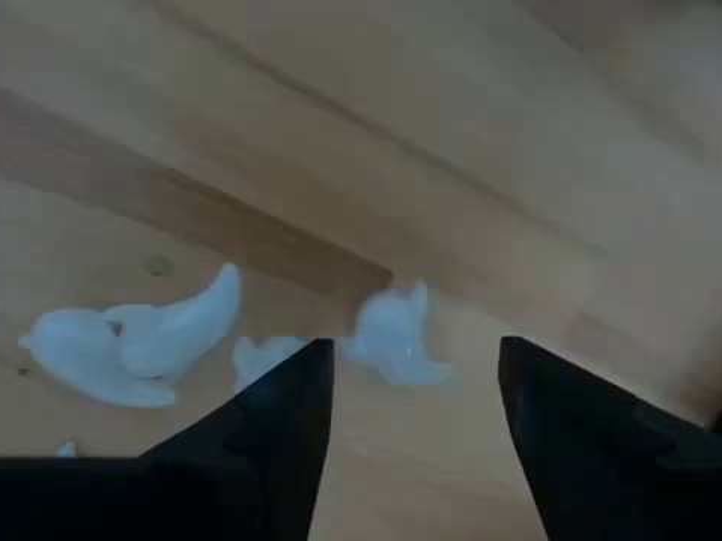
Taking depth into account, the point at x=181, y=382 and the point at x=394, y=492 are 6.7 cm apart.
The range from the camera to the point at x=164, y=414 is 11.8 cm.
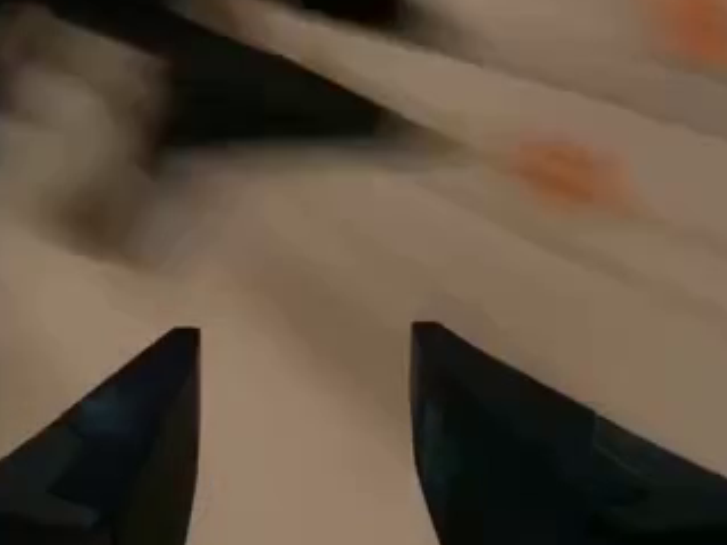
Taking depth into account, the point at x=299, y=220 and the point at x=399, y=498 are 14.5 cm apart.
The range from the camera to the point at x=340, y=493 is 29.5 cm.
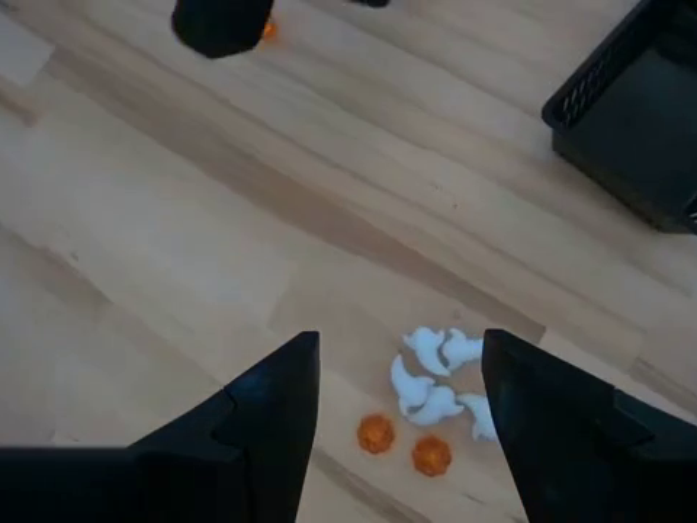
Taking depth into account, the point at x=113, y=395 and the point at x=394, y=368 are 19.0 cm apart.
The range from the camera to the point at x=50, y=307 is 33.7 cm.
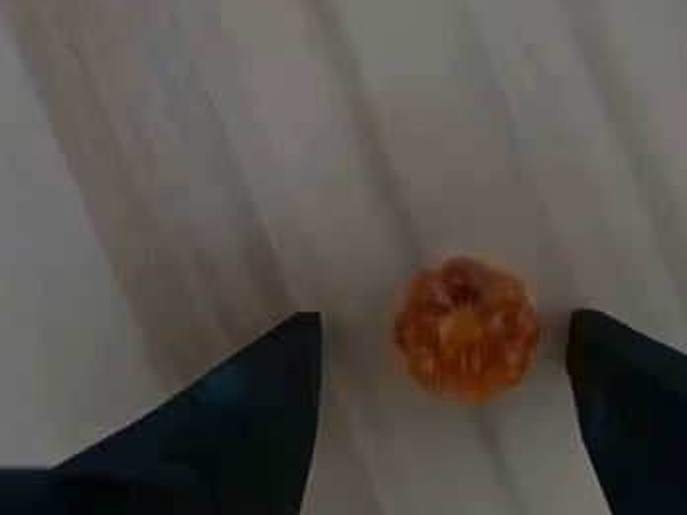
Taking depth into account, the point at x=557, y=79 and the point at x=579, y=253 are 2.9 cm apart.
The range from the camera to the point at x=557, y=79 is 10.3 cm.
